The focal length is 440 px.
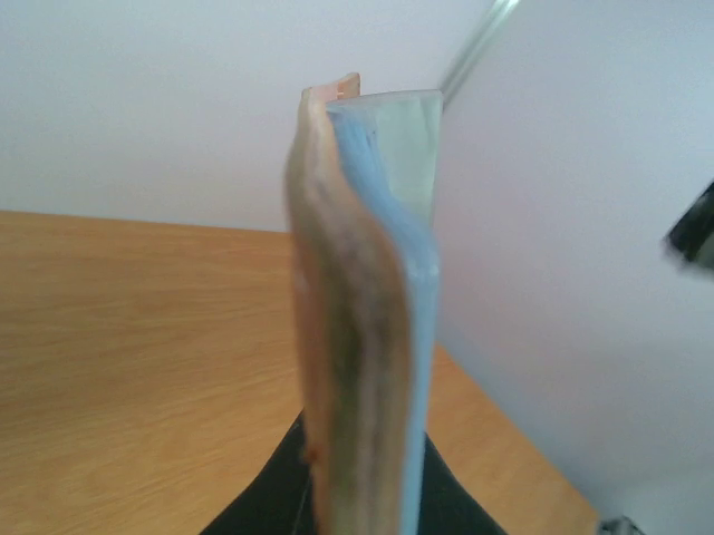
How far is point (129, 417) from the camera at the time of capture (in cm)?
39.4

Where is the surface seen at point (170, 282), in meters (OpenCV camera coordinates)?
(-0.241, 0.024, 0.571)

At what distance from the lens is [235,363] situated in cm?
52.0

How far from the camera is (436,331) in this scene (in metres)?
0.89

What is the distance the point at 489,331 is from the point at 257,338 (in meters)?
0.46

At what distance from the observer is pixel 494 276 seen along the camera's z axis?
2.716 ft

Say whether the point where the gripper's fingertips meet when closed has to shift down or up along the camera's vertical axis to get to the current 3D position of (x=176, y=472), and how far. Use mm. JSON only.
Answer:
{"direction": "down", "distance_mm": 148}

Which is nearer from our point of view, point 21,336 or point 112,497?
point 112,497

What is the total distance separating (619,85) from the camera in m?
0.71

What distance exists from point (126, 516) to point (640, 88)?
2.849 ft

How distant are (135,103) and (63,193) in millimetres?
148

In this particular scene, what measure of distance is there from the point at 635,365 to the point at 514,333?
0.630 feet

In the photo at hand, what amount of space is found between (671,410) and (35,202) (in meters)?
0.94

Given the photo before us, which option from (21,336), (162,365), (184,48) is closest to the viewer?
(21,336)

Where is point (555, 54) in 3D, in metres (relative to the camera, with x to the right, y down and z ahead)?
(0.356, -0.371, 0.764)

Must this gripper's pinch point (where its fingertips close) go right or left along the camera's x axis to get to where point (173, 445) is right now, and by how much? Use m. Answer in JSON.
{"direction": "left", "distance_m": 0.165}

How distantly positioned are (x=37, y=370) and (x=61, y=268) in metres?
0.15

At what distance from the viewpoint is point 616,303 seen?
0.71 meters

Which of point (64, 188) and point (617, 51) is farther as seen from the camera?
point (617, 51)

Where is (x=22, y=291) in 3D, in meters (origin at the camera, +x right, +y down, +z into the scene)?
(-0.336, 0.028, 0.439)

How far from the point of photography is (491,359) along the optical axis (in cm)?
82.6

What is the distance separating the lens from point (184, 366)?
476 millimetres

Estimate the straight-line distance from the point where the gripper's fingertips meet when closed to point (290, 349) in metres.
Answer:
0.51

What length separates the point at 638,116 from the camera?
693mm

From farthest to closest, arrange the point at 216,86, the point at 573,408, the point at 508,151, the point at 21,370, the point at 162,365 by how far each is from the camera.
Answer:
the point at 508,151
the point at 573,408
the point at 216,86
the point at 162,365
the point at 21,370

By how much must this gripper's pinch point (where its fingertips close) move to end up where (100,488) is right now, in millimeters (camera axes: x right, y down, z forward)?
(-197, 141, 241)

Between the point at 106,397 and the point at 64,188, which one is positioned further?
the point at 64,188
